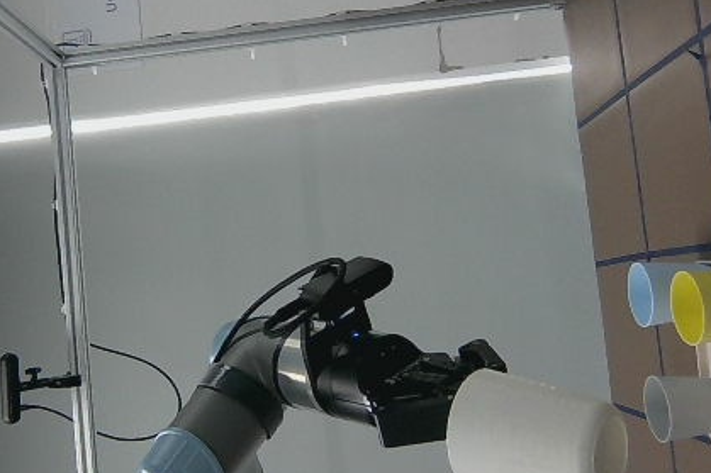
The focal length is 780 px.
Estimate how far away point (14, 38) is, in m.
1.258
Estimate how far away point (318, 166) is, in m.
2.342
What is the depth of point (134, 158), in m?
2.418
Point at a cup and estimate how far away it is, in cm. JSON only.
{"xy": [523, 438], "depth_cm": 49.3}
